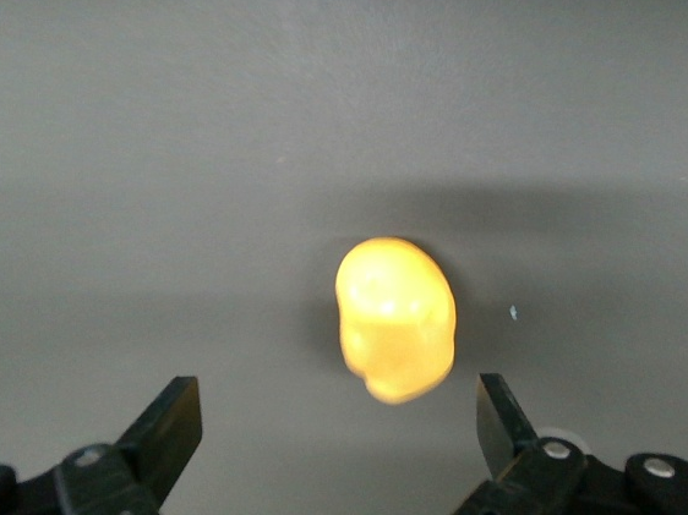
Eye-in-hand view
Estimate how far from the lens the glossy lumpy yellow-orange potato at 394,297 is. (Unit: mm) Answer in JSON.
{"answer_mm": 247}
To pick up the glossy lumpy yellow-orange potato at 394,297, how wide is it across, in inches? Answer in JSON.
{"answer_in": 2.5}
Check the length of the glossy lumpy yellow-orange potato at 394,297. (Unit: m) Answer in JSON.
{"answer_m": 0.093}
